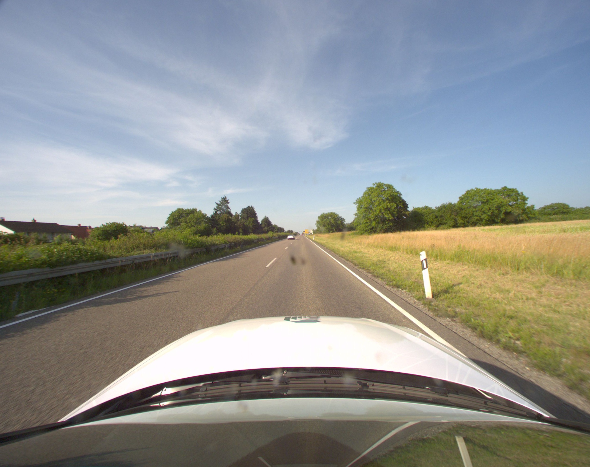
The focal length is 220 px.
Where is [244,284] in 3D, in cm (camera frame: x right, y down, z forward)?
(-168, 158, 681)

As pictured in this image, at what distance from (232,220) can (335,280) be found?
77145 mm

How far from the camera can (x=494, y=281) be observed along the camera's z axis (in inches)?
264

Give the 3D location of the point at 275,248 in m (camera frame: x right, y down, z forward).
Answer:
(-2.45, 1.71, 23.35)

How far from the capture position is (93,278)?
22.3 ft

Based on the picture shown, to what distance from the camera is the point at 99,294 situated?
600 cm

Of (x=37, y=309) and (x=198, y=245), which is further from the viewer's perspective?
(x=198, y=245)

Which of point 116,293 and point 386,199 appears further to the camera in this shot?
point 386,199

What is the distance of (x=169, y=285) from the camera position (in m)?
6.89

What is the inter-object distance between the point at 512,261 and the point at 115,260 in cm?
1357

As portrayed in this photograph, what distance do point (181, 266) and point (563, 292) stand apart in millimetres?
13230

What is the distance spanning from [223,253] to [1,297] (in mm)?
11661

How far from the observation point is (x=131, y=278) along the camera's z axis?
773 centimetres

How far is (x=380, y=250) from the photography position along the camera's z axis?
1804cm

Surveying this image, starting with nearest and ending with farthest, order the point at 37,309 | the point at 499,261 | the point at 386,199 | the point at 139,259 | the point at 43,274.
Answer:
1. the point at 37,309
2. the point at 43,274
3. the point at 499,261
4. the point at 139,259
5. the point at 386,199

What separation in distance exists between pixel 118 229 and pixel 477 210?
72.5 meters

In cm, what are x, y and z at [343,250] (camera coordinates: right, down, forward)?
(399, 157, 1969)

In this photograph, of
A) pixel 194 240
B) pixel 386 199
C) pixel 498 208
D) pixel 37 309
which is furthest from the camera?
pixel 498 208

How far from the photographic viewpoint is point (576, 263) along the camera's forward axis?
6.22 m

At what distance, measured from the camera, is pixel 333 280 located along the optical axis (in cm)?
724

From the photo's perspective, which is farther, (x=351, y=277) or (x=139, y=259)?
(x=139, y=259)

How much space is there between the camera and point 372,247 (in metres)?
20.9

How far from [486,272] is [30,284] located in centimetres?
1315
